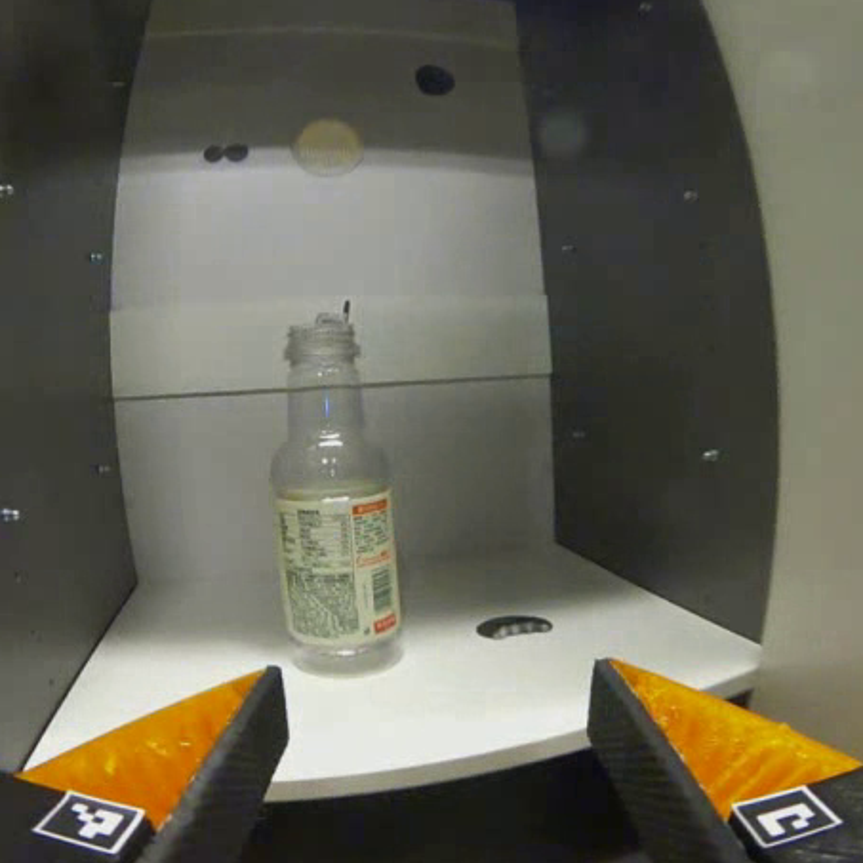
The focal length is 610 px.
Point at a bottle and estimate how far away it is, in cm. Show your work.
Location: (341, 580)
Edges: (273, 495), (389, 483)
Span in pixels = sqrt((389 - 273)**2 + (495 - 483)**2) = 117 px
Real span ~ 5.5 cm
Distance = focal length * real span / span in pixels = 610 * 5.5 / 117 = 28.7 cm
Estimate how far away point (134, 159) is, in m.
0.40
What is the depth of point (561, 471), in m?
0.49
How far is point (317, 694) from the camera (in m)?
0.26
